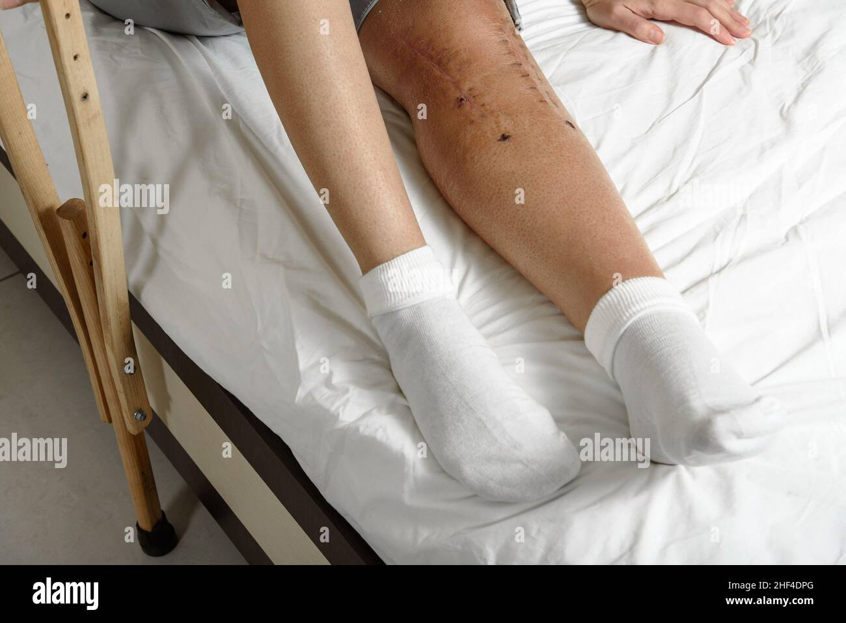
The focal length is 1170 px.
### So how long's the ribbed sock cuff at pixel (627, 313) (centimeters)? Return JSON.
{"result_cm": 7.8}

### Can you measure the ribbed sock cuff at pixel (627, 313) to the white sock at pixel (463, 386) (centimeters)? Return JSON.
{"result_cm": 13.3}

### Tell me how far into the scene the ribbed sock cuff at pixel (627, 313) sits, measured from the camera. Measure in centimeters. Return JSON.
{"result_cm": 87.0}

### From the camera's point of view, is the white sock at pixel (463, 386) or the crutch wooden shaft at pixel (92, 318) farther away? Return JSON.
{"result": "crutch wooden shaft"}

